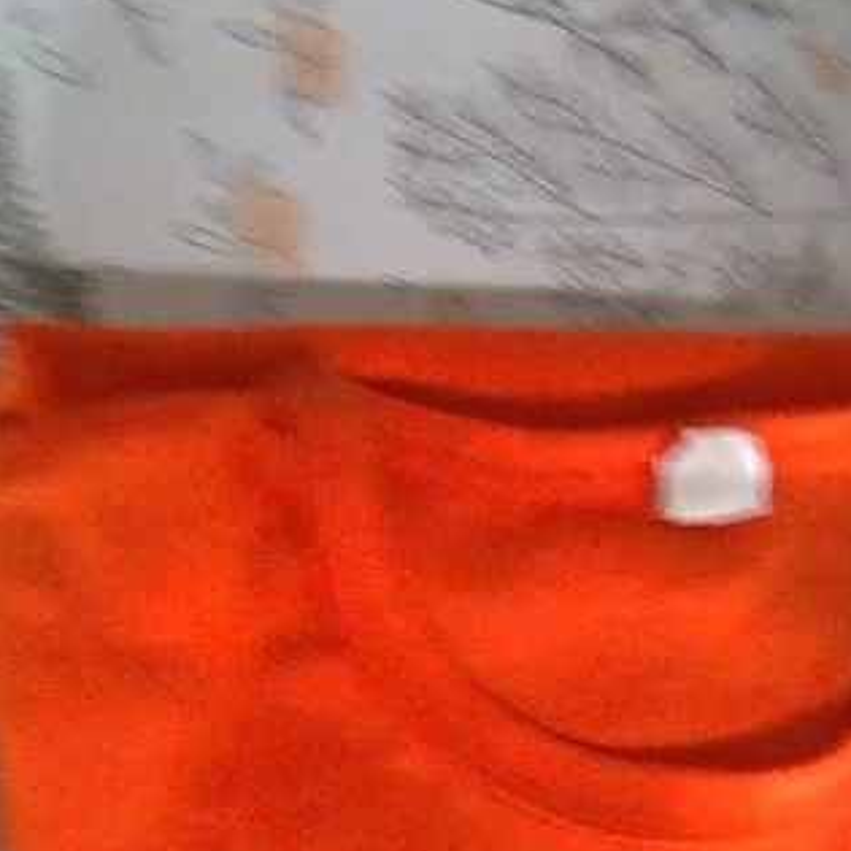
Can I get the width of the small white tag at x=714, y=474? [m] Answer in a sentence.
To fit around the small white tag at x=714, y=474, the fingers should spread 0.019 metres.

Camera-to-orange cloth at x=341, y=614 range? [m] Answer in a sentence.
The estimated depth of the orange cloth at x=341, y=614 from the camera is 0.166 metres.

Distance of the orange cloth at x=341, y=614 relative to the small white tag at x=714, y=474? [m] Answer in a sentence.
A straight line from the small white tag at x=714, y=474 to the orange cloth at x=341, y=614 would be 0.083 metres long.

